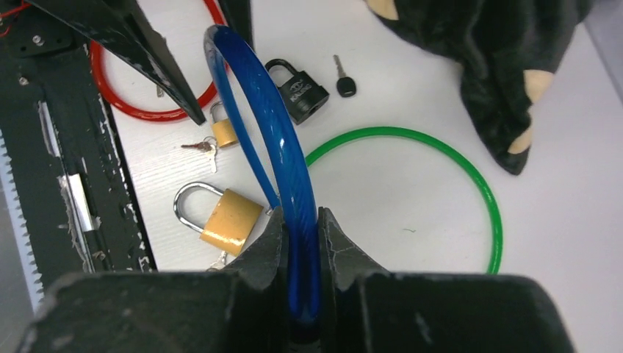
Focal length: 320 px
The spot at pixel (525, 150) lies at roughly 427mm from the camera.
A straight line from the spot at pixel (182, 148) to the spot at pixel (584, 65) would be 603mm long.
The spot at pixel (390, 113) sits 434mm from the camera.
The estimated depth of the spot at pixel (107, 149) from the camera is 384mm.
